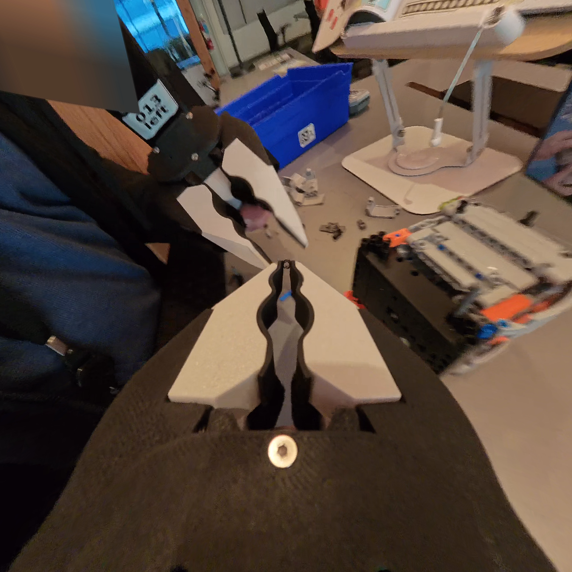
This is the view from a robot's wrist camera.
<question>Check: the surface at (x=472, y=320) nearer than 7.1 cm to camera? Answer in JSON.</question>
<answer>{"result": false}</answer>
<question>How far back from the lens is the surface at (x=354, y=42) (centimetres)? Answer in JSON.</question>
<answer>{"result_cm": 31.0}</answer>
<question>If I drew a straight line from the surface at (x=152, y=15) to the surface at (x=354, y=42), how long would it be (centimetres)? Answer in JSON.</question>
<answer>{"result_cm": 622.6}</answer>
